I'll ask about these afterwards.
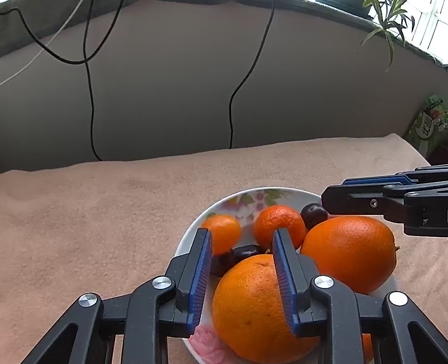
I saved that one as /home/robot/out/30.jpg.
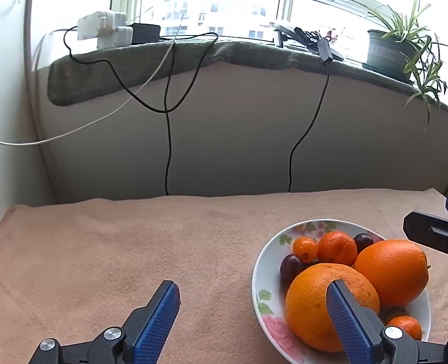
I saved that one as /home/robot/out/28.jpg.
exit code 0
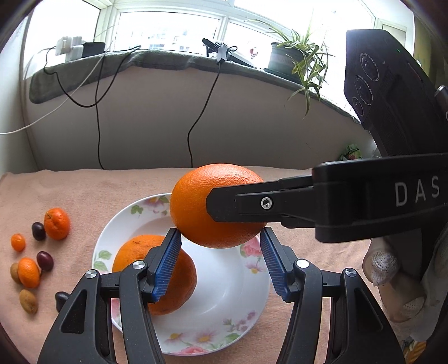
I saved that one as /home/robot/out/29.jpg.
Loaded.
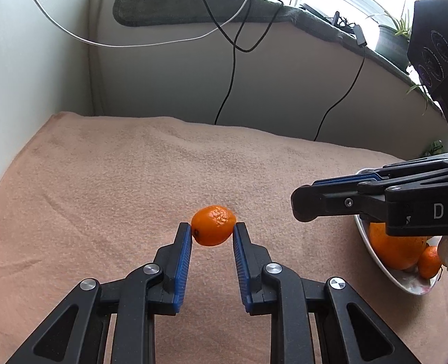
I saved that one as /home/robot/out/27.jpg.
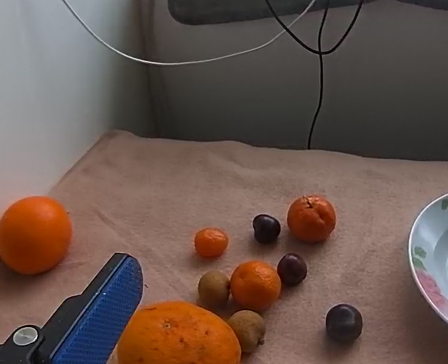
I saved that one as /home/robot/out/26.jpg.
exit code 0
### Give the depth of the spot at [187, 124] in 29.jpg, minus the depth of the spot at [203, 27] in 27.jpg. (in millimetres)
94

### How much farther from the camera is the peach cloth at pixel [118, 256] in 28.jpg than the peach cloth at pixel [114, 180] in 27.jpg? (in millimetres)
58

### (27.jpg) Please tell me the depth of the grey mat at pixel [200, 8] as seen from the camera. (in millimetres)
257

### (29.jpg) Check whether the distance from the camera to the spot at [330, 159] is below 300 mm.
No.

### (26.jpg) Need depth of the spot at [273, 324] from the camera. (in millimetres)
256

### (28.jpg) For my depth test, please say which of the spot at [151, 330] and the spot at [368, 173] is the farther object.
spot at [368, 173]

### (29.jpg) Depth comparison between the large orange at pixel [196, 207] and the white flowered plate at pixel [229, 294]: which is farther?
white flowered plate

